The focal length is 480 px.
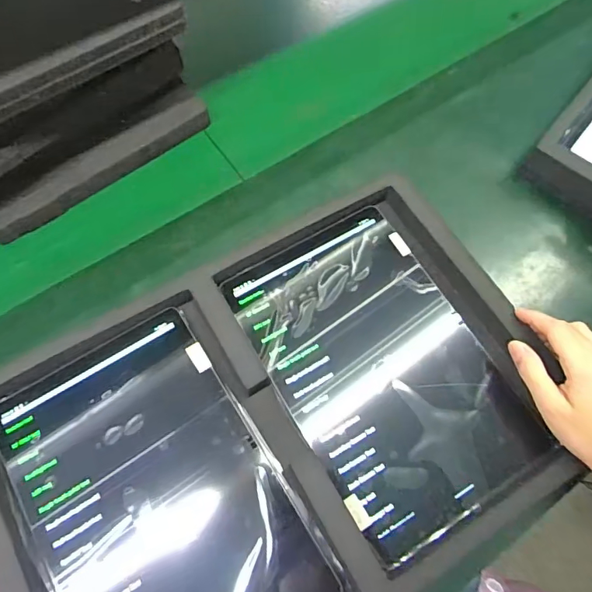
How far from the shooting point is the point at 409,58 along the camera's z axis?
55.5cm

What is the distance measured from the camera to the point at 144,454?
36.9 centimetres

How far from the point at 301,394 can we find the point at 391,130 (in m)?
0.29

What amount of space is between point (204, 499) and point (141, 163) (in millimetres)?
327

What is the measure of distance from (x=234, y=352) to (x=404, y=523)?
182 millimetres

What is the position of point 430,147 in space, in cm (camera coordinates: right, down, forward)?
(13.8, -15.2, 49.4)

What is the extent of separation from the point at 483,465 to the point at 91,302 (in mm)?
356

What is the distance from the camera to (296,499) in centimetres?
36.1

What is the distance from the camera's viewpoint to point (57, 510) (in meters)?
0.35

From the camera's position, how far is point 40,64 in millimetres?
376

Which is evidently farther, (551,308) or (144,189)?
(144,189)

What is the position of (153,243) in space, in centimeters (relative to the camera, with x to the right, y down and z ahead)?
(-13.6, -5.0, 46.1)

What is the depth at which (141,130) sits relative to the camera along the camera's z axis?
0.49 m

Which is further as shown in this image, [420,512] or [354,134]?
[354,134]

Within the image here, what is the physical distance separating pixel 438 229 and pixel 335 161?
0.13 metres

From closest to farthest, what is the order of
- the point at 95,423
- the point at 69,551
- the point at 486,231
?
the point at 69,551, the point at 95,423, the point at 486,231

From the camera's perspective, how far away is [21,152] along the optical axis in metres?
0.41

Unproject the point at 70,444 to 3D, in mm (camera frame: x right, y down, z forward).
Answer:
(-172, 113, 367)

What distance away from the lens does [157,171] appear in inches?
19.32

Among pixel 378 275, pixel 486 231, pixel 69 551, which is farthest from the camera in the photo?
pixel 486 231

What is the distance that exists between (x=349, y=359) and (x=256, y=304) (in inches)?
3.60

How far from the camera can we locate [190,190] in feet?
1.60
